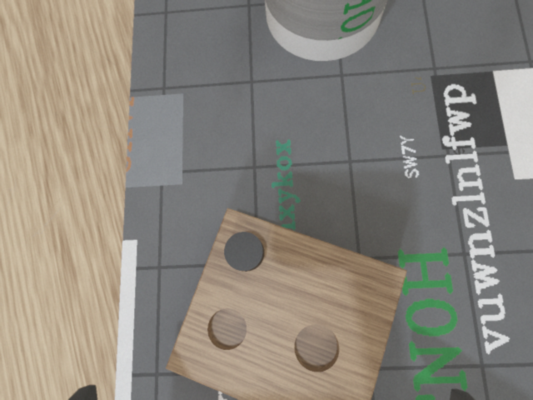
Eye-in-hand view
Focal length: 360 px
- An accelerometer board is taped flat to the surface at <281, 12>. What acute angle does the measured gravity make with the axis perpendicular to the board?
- About 90 deg.
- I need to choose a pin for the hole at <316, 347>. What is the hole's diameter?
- About 0.016 metres.
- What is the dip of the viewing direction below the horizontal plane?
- About 77 deg.
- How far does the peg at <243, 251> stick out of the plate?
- About 0.009 metres.
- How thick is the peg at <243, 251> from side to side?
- About 0.014 metres.
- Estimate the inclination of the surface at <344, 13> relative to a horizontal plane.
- About 90 deg.
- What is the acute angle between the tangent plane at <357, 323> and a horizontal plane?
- About 0 deg.
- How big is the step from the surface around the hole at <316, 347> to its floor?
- About 0.006 metres.
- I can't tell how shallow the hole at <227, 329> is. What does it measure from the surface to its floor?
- About 0.006 metres.
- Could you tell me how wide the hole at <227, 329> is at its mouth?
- About 0.014 metres.
